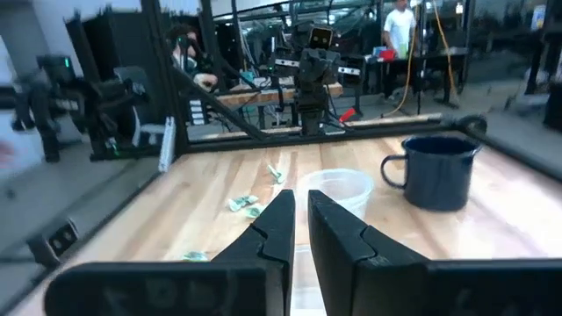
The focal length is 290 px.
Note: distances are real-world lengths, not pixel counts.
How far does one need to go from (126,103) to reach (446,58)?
3984mm

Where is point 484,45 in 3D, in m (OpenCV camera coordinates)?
(2.777, -1.534, 3.836)

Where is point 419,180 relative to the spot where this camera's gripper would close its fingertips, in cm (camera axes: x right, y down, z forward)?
(19.1, 1.4, 30.1)

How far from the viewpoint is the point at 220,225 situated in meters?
0.444

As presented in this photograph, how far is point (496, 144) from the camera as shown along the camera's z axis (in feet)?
1.948

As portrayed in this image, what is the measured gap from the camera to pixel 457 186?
39.2cm

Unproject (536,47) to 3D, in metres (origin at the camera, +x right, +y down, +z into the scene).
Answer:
(2.957, -1.272, 3.264)

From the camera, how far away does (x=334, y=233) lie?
7.4 centimetres

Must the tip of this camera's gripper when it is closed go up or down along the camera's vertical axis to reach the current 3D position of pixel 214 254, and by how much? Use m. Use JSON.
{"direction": "down", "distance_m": 0.109}

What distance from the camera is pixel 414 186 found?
1.388 feet

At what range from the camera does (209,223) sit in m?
0.451

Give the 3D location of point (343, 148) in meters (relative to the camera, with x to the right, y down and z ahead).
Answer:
(0.158, -0.023, 0.707)

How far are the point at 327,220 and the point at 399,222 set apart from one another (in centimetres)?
36.1

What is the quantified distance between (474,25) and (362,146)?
4250 mm

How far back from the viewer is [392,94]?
12.565ft

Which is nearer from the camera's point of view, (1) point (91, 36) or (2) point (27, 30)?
(1) point (91, 36)

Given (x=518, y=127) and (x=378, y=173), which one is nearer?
(x=378, y=173)

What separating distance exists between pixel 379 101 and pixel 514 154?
3656 millimetres

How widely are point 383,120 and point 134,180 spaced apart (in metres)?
0.688

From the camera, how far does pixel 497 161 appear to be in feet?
1.781

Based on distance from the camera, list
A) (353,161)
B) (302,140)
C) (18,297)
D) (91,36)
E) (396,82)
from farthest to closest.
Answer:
1. (396,82)
2. (91,36)
3. (302,140)
4. (353,161)
5. (18,297)

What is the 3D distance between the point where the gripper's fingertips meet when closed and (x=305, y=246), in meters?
0.283

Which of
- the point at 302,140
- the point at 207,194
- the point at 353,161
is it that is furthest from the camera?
the point at 302,140

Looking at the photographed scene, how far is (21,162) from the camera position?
3.136 m

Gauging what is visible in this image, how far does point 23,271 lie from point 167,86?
1.613 ft

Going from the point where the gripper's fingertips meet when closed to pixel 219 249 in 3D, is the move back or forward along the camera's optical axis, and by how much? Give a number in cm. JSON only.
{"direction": "forward", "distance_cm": 27.7}

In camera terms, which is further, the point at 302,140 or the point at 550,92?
the point at 550,92
